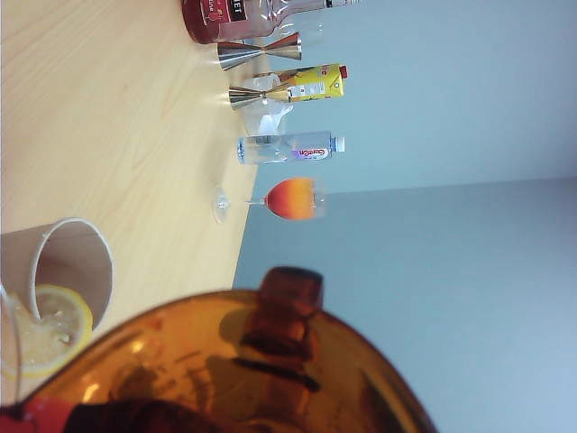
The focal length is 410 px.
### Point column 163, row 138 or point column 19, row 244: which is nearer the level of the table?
Point column 163, row 138.

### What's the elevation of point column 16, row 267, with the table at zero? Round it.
Approx. 0.08 m.

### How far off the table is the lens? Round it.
Approx. 0.27 m.

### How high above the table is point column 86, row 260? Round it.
Approx. 0.08 m.

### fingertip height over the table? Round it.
Approx. 0.24 m.

